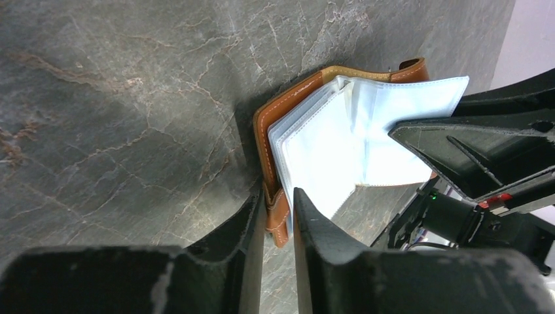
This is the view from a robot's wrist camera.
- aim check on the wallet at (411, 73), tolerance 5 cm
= No.
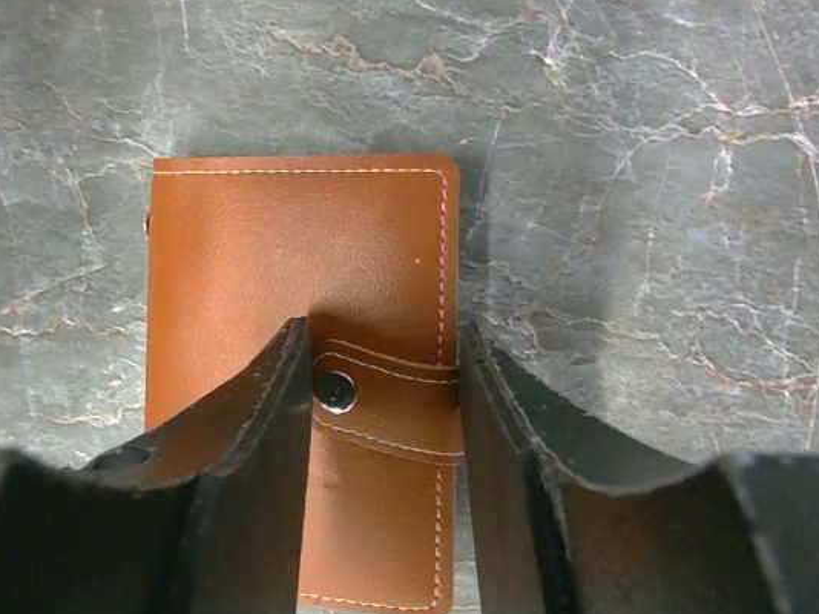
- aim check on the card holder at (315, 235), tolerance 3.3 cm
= Yes.
